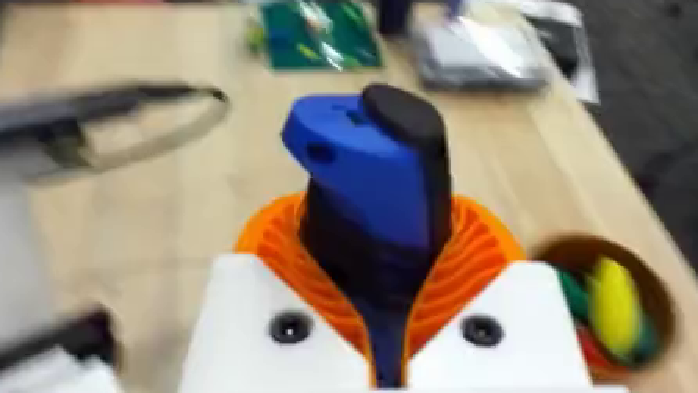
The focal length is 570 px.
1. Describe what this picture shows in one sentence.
A gripper with orange fingers and white parts holds a blue and black object above a light wooden table, with a bowl of colorful items to the right and other blurry items around.
2. How far from the camera would you say the spot at [371, 185] is, in cm? Roughly is fine. Spell it out.
Fifteen centimetres.
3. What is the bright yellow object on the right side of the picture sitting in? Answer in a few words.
A round brown bowl
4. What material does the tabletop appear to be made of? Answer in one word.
Wood
